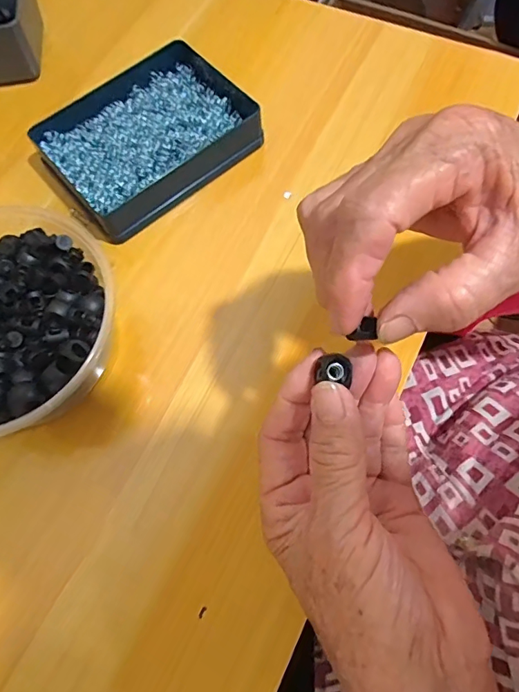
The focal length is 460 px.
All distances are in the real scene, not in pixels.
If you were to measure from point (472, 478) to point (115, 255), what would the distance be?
0.927 feet

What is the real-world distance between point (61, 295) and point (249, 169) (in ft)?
0.595

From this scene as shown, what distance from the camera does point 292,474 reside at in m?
0.209

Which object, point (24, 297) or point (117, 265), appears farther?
point (117, 265)

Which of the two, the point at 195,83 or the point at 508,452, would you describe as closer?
the point at 508,452

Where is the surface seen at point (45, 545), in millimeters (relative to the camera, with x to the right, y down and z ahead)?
(-127, 118, 276)

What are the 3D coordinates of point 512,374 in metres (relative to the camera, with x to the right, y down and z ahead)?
(0.183, 0.020, 0.335)

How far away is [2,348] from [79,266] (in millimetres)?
67

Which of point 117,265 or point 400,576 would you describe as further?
point 117,265

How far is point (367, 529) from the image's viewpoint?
0.558ft

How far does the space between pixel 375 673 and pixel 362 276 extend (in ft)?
0.439

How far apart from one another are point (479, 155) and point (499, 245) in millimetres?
32

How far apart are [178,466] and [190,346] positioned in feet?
0.260

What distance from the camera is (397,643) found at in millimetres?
155

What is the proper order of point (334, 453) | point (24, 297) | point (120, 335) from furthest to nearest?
point (120, 335)
point (24, 297)
point (334, 453)

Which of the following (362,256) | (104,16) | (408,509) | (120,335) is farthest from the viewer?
(104,16)

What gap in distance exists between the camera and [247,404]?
29.7cm

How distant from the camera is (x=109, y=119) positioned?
1.199 ft

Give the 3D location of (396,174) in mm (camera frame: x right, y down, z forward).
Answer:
(45, -56, 152)

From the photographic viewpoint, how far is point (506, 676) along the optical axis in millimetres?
216

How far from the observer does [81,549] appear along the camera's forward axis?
0.277 meters

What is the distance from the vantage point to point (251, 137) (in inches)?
14.26

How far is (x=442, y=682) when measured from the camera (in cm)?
15.8
